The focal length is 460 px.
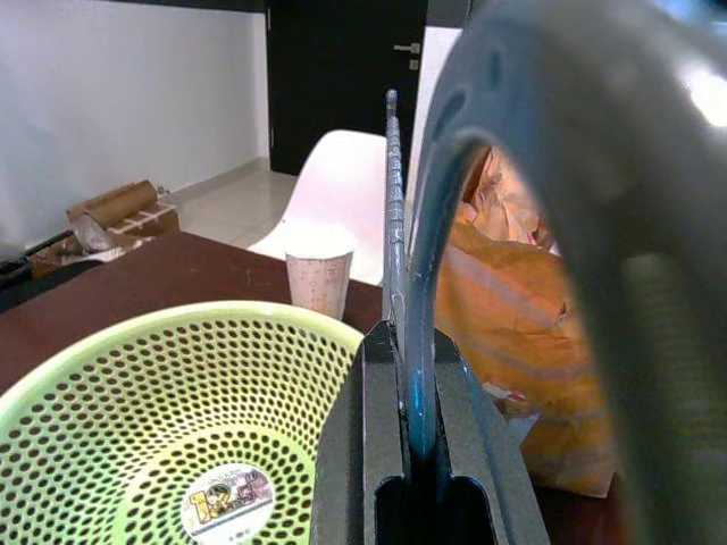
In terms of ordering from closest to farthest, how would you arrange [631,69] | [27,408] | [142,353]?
[631,69] < [27,408] < [142,353]

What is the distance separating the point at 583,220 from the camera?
59mm

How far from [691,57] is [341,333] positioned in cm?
38.2

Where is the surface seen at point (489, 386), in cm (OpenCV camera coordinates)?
(8.2, 7.9, 30.4)

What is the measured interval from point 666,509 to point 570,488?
14.84 inches

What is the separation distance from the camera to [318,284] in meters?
0.526

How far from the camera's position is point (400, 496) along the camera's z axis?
62mm

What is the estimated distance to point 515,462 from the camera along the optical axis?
0.068 meters

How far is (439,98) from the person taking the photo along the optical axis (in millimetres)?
67

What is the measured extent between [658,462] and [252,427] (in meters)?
0.418

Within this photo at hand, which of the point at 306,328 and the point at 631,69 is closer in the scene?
the point at 631,69

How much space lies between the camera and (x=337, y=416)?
7.4cm

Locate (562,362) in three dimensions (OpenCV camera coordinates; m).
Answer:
(0.116, 0.056, 0.269)

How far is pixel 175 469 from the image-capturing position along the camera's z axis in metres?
0.393

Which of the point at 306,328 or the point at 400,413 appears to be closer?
the point at 400,413

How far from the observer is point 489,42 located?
62mm

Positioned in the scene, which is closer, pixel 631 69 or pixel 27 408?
pixel 631 69

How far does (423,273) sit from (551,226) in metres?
0.019

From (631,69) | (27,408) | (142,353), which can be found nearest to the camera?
(631,69)

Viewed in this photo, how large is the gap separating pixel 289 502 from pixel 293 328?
150 millimetres

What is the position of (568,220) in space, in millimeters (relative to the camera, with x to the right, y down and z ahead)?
(27, -6, 61)

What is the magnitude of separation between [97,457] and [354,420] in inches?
15.58

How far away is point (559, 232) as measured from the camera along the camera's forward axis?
6.3 centimetres
